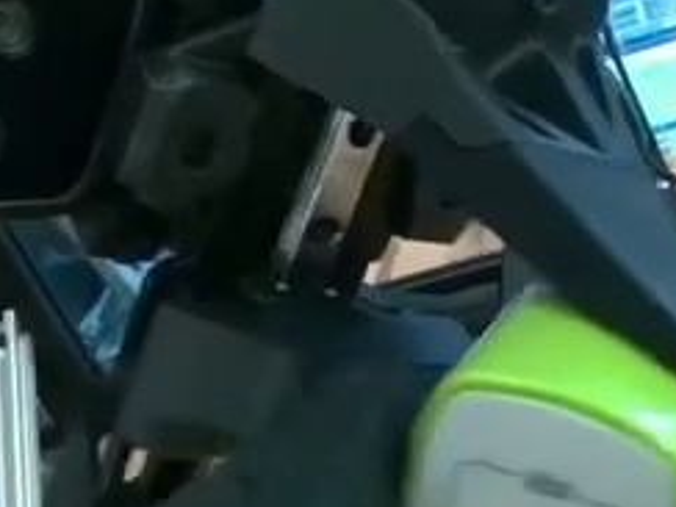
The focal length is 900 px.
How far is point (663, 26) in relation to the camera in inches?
127.70

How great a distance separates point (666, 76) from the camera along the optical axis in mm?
3136

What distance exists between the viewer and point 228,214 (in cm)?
15.9

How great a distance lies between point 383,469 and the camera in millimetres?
90

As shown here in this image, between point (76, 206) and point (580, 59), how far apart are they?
87 millimetres

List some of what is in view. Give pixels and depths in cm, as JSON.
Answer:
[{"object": "cube", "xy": [549, 458], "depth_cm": 8.5}]

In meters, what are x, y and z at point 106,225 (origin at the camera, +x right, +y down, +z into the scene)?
(-0.039, -0.005, 0.163)

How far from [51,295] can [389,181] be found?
1.595 ft

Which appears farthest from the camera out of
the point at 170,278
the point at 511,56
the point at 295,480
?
the point at 170,278

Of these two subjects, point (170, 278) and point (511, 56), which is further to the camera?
point (170, 278)

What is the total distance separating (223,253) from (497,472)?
8.4 cm

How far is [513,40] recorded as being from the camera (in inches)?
5.45

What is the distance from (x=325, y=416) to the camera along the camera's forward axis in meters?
0.085

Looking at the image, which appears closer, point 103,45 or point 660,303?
point 660,303

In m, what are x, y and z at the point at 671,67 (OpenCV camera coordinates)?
(1.258, -0.702, 3.199)

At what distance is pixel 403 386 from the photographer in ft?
0.322

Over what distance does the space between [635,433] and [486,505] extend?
0.69 inches

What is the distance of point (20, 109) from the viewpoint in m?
0.147
